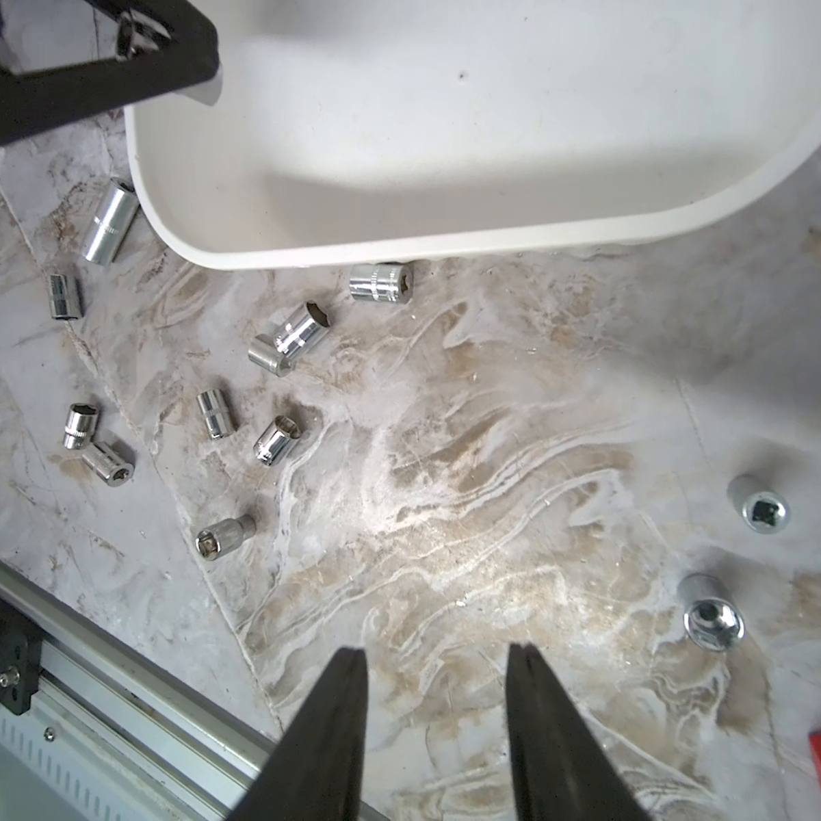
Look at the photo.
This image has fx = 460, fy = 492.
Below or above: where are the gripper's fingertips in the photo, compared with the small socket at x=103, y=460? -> below
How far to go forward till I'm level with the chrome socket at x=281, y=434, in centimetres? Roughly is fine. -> about 14 cm
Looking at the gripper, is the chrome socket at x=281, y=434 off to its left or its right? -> left
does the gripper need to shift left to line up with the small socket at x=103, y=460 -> yes
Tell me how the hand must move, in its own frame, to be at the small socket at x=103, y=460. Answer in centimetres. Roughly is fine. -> left 21 cm, then down 7 cm, then forward 18 cm
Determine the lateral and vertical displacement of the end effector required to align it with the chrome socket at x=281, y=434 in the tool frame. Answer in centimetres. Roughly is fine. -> left 8 cm, then down 3 cm
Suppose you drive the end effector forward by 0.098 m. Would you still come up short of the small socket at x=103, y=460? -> yes
